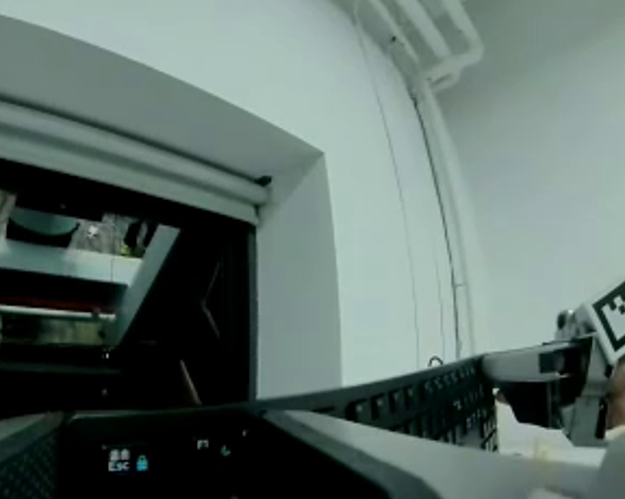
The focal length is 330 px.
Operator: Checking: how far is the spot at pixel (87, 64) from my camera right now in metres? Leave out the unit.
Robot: 0.397
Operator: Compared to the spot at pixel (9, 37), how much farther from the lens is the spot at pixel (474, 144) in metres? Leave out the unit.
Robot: 1.650
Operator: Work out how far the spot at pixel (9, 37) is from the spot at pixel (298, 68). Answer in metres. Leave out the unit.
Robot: 0.722
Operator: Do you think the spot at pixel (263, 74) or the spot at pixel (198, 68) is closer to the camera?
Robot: spot at pixel (198, 68)
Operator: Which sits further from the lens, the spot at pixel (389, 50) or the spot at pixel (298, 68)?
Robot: spot at pixel (389, 50)
